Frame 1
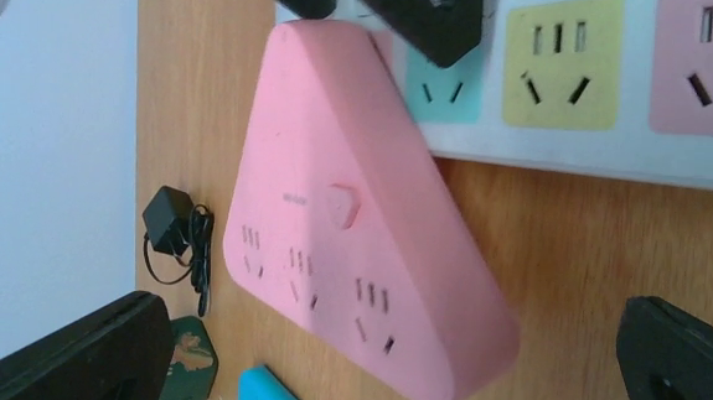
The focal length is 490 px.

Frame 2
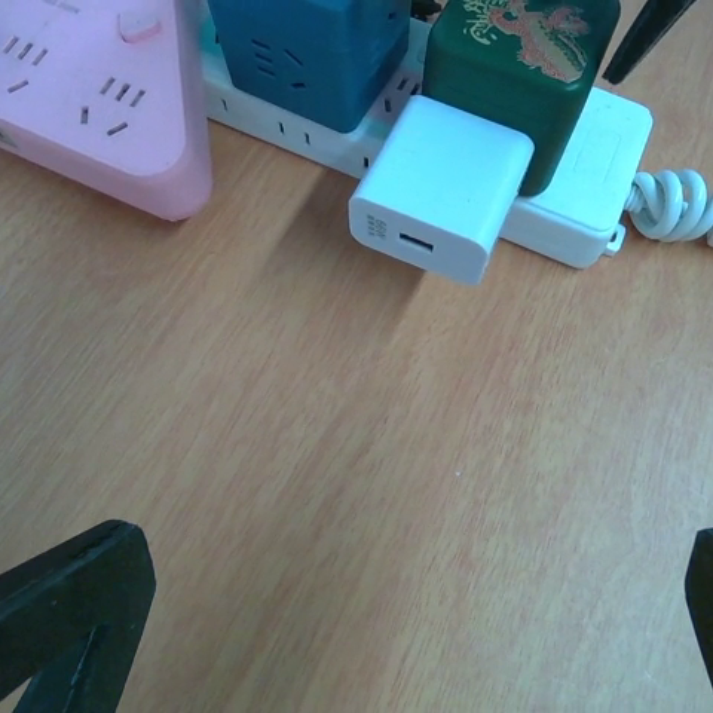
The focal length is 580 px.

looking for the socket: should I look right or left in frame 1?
right

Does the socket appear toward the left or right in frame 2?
left

